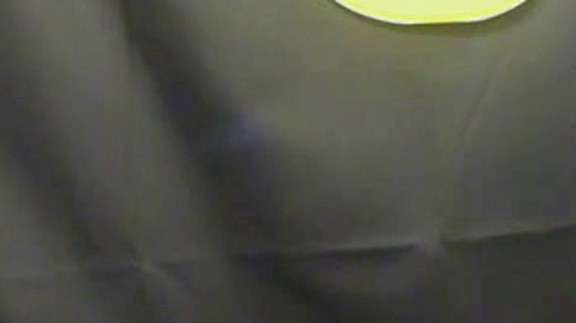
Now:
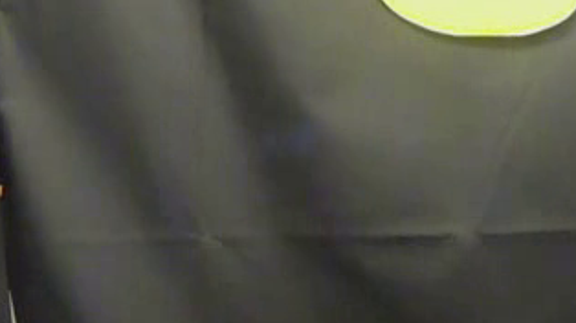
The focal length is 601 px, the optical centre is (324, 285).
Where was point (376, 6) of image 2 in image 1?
out of view
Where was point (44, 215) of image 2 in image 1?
out of view
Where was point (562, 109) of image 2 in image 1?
[526, 99]
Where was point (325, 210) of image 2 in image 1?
[273, 225]
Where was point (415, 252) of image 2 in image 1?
[375, 265]
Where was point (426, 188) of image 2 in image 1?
[382, 195]
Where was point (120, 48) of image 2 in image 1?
[36, 62]
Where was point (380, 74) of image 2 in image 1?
[323, 72]
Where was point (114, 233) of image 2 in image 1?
[48, 266]
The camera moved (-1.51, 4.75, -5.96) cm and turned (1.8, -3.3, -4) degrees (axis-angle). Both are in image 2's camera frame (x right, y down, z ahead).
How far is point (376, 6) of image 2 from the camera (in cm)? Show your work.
In image 1: out of view, so can't triangulate
Depth: about 67.9 cm
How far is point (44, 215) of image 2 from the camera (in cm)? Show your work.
In image 1: out of view, so can't triangulate
Depth: about 67.4 cm
